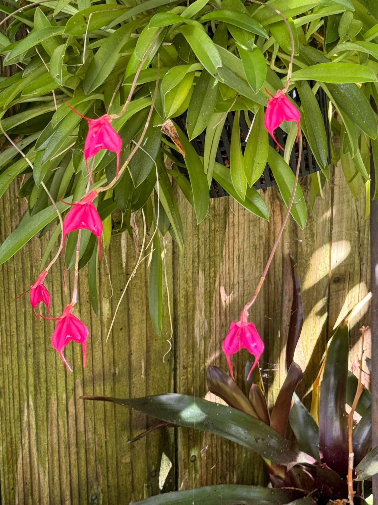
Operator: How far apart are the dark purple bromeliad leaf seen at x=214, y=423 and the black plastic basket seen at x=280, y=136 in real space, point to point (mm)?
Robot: Approximately 329 millimetres.
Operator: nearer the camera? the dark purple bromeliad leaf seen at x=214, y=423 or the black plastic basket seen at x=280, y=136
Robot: The black plastic basket is closest.
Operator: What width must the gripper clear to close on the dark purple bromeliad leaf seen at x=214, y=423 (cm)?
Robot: About 3.2 centimetres.
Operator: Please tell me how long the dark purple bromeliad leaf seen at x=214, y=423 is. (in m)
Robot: I'd say 0.259 metres.
